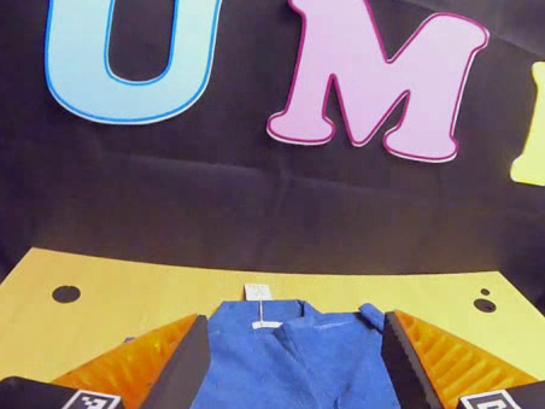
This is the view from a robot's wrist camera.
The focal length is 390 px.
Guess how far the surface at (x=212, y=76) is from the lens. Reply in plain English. Roughly 0.543 meters.
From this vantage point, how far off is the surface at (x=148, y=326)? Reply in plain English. Depth: 0.622 meters.
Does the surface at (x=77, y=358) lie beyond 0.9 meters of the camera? no
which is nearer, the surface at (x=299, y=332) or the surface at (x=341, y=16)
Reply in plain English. Should be the surface at (x=341, y=16).
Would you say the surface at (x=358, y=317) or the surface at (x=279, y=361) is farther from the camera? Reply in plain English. It would be the surface at (x=358, y=317).
